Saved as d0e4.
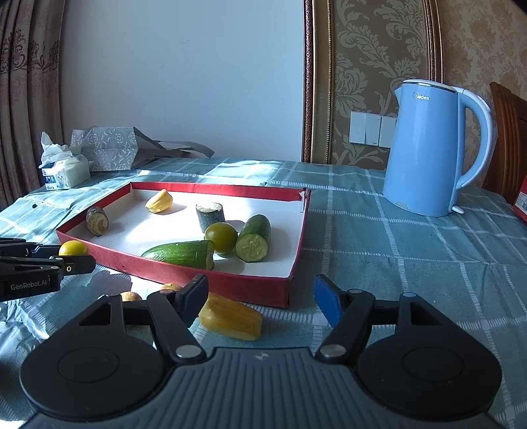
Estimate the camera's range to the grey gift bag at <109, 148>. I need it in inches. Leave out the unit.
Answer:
22.8
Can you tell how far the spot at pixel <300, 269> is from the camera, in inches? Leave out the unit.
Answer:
9.9
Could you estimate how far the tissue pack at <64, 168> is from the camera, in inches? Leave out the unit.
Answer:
18.7
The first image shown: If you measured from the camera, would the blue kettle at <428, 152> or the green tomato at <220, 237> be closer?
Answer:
green tomato
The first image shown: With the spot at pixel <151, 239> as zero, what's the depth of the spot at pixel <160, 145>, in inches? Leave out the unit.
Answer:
14.2
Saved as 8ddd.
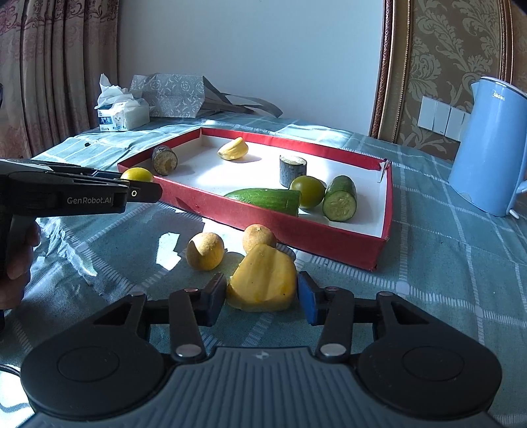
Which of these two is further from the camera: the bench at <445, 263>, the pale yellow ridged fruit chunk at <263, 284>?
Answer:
bench
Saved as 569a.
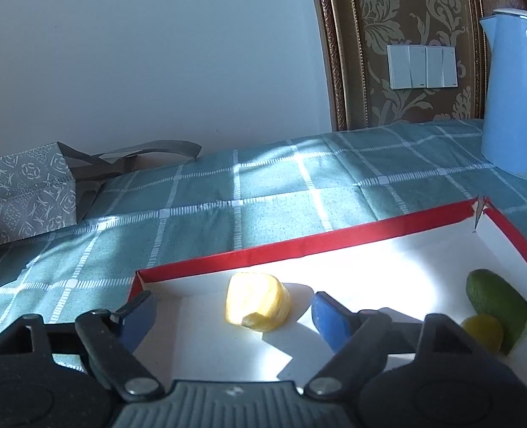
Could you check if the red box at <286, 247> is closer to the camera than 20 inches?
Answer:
Yes
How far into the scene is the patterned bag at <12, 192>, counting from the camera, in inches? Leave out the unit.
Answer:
13.7
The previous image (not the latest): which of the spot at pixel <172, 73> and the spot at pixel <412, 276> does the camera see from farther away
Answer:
spot at pixel <172, 73>
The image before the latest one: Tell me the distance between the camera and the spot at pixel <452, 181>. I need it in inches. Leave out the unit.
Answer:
14.1
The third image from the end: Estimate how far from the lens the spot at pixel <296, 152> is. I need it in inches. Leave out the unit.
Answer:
29.3
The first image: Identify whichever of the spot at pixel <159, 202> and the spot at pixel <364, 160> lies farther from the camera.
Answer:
spot at pixel <364, 160>
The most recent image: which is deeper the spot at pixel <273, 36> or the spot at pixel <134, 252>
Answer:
spot at pixel <273, 36>
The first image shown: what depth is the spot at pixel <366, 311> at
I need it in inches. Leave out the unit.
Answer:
2.9
